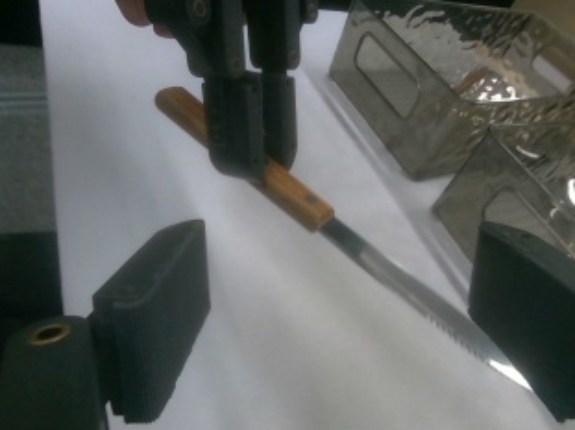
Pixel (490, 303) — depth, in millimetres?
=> Looks like 90 mm.
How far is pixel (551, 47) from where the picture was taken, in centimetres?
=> It's 43.7 cm away.
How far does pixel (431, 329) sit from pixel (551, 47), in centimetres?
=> Best guess: 39.0 cm.
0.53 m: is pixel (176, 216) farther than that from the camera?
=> No
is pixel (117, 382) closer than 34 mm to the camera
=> No
